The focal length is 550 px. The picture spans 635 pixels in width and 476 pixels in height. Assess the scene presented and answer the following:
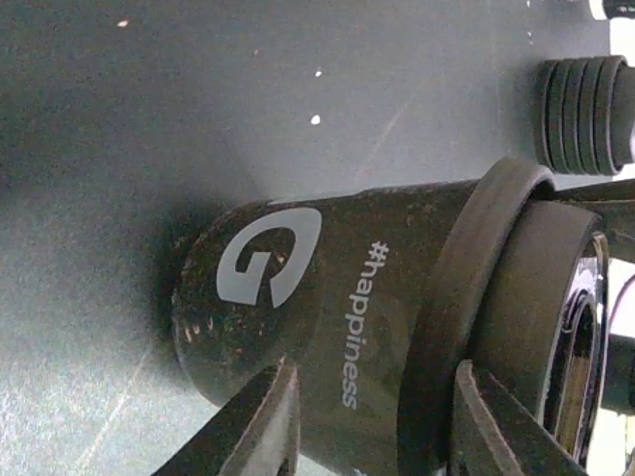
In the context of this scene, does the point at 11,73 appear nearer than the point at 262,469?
No

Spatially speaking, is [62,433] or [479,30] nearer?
[62,433]

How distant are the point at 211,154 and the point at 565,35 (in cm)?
38.1

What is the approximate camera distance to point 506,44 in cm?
33.9

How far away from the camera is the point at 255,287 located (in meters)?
0.137

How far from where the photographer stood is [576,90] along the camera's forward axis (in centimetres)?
37.6

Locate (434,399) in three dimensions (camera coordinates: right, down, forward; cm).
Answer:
(2.0, 2.8, 9.5)

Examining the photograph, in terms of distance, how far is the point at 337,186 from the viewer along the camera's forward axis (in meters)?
0.220

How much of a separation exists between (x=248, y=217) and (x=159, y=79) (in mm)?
46

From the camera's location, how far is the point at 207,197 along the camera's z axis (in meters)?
0.173

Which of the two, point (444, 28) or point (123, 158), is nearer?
point (123, 158)

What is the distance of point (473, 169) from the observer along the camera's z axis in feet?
1.040

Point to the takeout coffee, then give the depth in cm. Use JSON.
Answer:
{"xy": [341, 328], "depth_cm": 11.4}

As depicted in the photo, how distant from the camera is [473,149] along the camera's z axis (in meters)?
0.315

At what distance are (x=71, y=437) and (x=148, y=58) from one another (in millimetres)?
101

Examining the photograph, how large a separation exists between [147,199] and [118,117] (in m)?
0.023

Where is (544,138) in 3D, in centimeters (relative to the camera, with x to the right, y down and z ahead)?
(16.8, -7.3, 39.3)

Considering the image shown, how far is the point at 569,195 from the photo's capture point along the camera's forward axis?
0.414 ft
